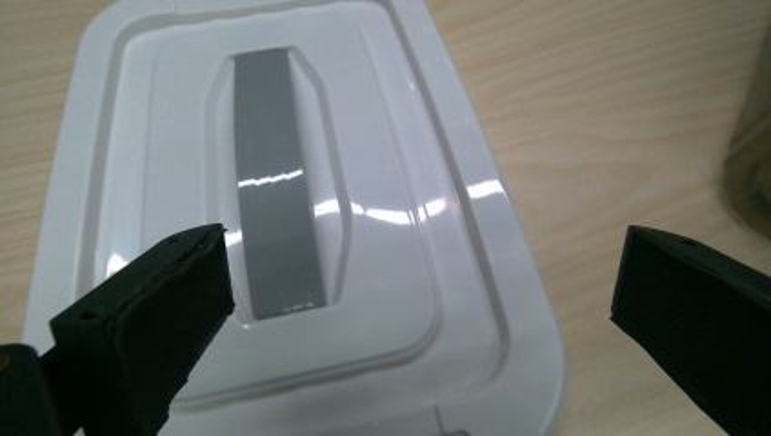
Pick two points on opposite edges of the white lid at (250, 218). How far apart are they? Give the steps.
True size ≈ 17.9 cm
Opposite edges: (44, 218), (517, 218)
Apparent size = 517 - 44 = 473 px
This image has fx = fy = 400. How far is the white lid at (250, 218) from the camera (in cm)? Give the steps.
Depth = focal length * true size / apparent size = 400 * 17.9 / 473 = 15.1 cm
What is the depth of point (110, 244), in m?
0.15
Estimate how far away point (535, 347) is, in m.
0.13
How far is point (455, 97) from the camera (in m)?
0.17
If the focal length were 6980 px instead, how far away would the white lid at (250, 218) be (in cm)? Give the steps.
Depth = focal length * true size / apparent size = 6980 * 17.9 / 473 = 264.1 cm
